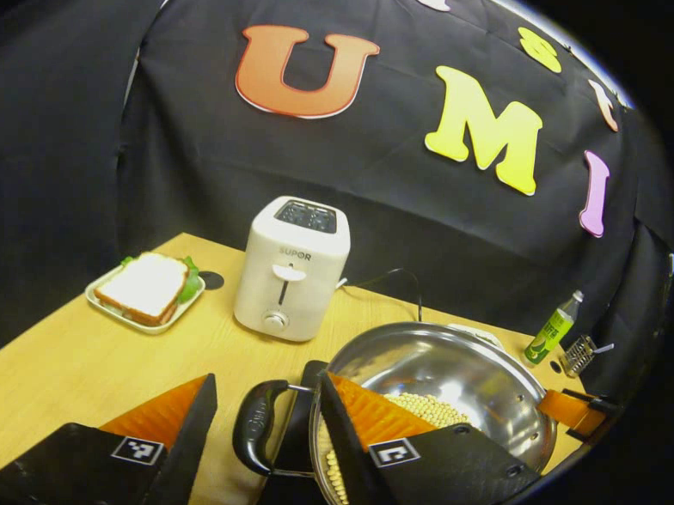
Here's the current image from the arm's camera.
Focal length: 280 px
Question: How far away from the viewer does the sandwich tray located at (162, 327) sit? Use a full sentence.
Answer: The sandwich tray located at (162, 327) sits 245 millimeters from the camera.

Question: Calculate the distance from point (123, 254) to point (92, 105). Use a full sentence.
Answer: The straight-line distance between point (123, 254) and point (92, 105) is 462 millimeters.

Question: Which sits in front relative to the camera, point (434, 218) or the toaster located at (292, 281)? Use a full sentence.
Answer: When point (434, 218) and the toaster located at (292, 281) are compared by distance to the camera, the closer is the toaster located at (292, 281).

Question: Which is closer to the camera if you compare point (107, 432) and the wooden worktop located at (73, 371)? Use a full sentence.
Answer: In the depth comparison of point (107, 432) and the wooden worktop located at (73, 371), the closer one is point (107, 432).

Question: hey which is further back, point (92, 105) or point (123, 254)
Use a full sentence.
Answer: Seen from the camera, of point (92, 105) and point (123, 254) the further one is point (123, 254).

